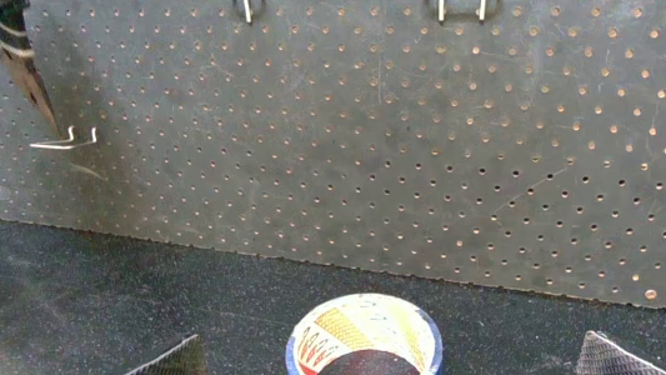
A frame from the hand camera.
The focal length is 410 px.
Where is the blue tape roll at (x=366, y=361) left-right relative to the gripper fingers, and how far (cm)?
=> left: 2.1
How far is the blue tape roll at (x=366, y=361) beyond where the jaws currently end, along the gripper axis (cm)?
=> 13.3
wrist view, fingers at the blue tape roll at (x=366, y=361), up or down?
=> down
